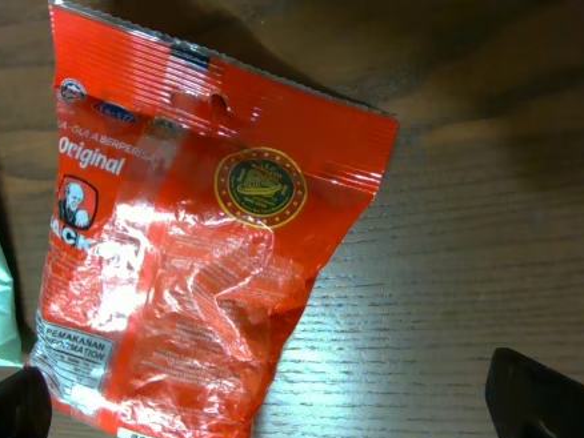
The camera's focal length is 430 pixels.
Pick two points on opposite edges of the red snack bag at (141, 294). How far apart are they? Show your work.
Real size ≈ 13.9 cm
Endpoints: (95, 423), (228, 59)
Size in the image = √((228 - 95)² + (423 - 59)²) = 388 px
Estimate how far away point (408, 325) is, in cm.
16.1
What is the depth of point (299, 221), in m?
0.14
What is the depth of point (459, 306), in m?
0.15
